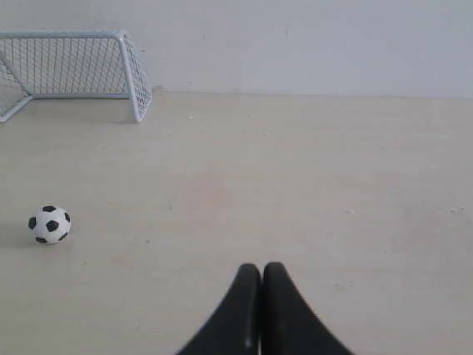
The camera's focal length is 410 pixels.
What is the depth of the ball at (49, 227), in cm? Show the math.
Actual size ~ 3.4 cm
Opposite edges: (49, 206), (49, 243)
Size in the image = 243 - 206 = 37 px
Distance = focal length * actual size / size in the image = 410 * 3.4 / 37 = 37.7 cm
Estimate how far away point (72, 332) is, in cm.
31.0
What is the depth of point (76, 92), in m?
0.648
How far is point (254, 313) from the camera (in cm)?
8.9
